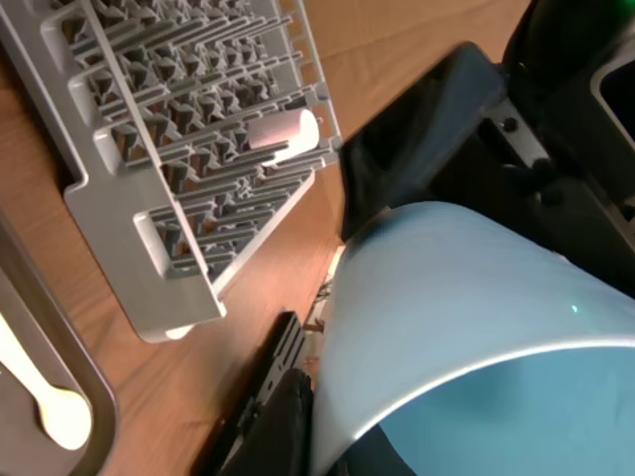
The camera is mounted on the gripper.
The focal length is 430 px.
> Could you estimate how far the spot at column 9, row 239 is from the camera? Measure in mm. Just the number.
306
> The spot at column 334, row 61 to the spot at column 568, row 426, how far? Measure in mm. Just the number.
814
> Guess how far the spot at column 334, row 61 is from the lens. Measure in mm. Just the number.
817
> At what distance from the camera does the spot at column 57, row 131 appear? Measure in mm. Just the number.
328
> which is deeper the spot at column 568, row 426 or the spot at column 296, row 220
spot at column 296, row 220
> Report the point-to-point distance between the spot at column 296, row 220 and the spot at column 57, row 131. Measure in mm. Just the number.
505
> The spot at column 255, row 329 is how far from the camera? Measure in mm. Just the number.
611
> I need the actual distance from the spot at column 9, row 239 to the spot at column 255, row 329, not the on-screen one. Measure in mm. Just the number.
358
